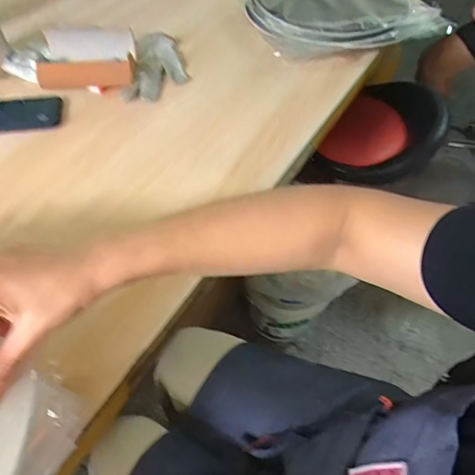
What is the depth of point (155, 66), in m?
0.757
